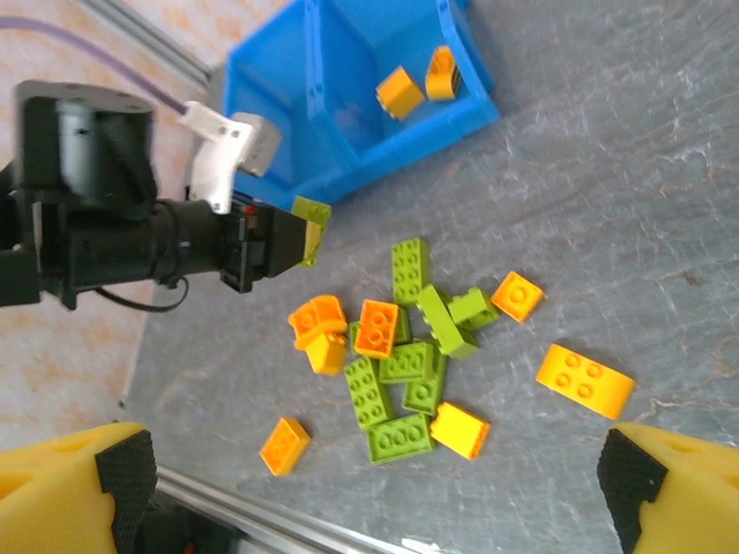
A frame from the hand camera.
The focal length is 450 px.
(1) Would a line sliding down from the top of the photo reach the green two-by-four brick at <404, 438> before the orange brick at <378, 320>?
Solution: No.
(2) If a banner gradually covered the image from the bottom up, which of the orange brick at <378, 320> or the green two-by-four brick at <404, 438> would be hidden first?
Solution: The green two-by-four brick.
